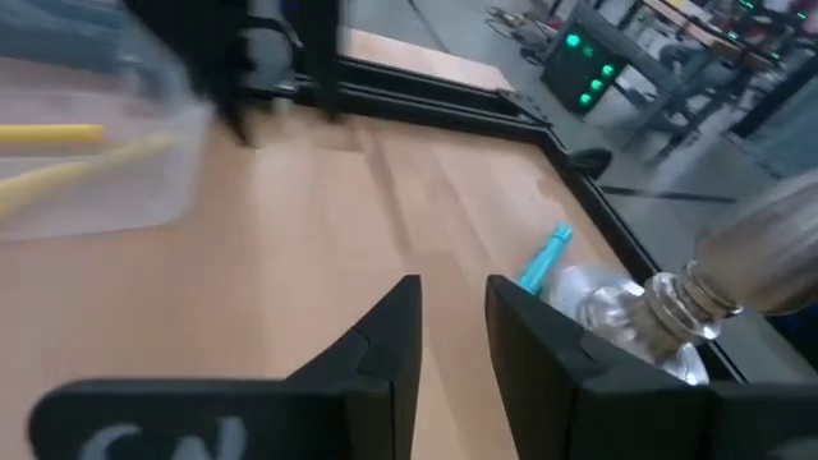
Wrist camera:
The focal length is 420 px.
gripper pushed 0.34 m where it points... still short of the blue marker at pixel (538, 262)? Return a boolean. False
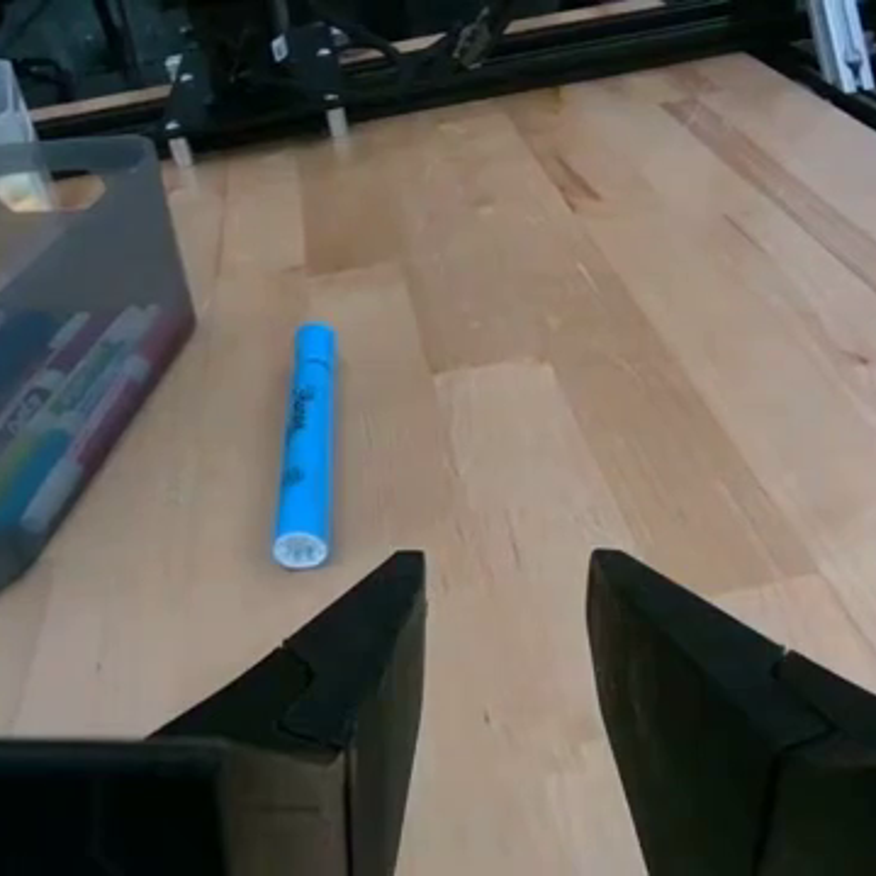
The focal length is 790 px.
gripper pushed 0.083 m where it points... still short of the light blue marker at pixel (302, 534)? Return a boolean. True
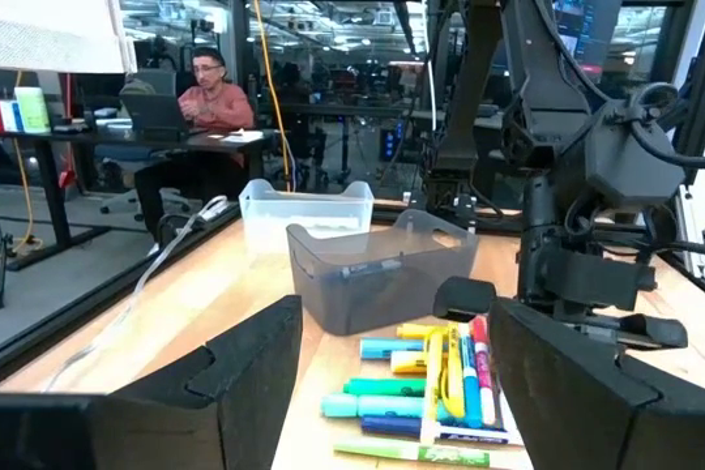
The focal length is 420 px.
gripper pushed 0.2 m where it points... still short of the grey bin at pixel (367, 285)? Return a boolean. True
